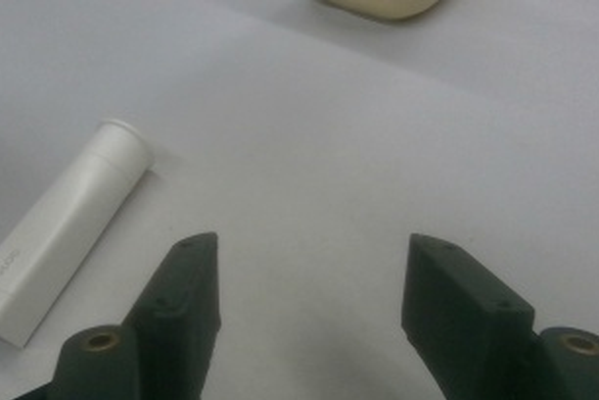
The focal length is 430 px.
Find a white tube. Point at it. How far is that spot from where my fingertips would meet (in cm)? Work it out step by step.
Where the fingertips would meet: at (306, 268), depth ≈ 11.2 cm
White tube: at (4, 300), depth ≈ 13.1 cm
Forward = object depth - fingertip depth = 13.1 - 11.2 = 1.9 cm
Right of the fingertips ≈ -9.2 cm
Down from the fingertips ≈ 1.2 cm
Straight-line distance = sqrt(forward^2 + right^2 + down^2) = sqrt(1.9^2 + (-9.2)^2 + 1.2^2) = 9.5 cm
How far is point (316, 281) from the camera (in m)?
0.148
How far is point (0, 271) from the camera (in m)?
0.136
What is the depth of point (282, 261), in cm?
15.4
